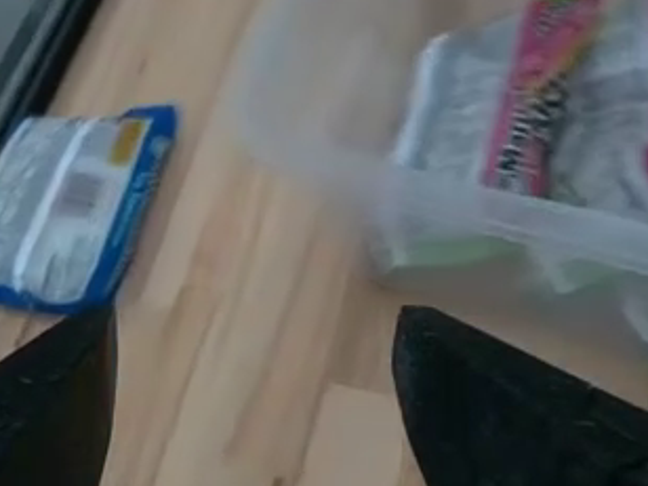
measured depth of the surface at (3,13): 1937 mm
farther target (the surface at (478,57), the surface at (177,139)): the surface at (177,139)
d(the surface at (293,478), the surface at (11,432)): 277 mm
